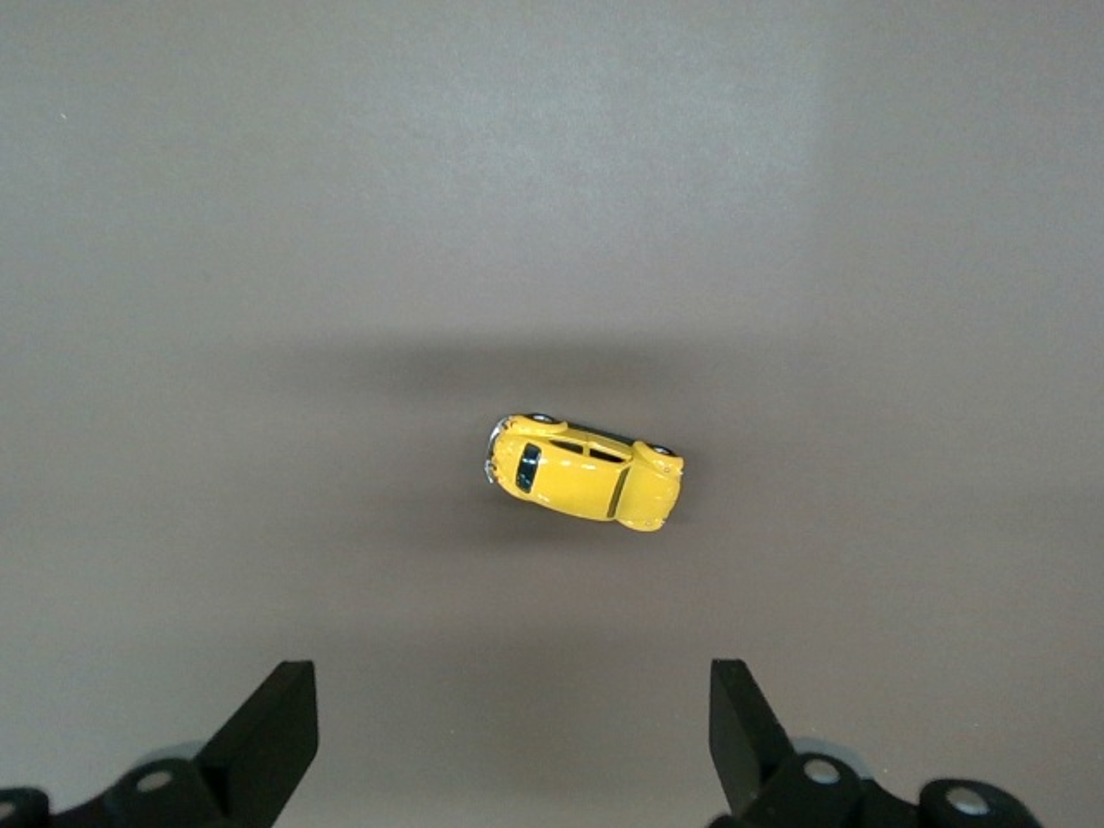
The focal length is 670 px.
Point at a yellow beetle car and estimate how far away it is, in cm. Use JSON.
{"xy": [589, 473], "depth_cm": 34.7}
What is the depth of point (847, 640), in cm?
41.5
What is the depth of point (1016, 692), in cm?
42.6
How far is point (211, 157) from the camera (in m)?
0.339
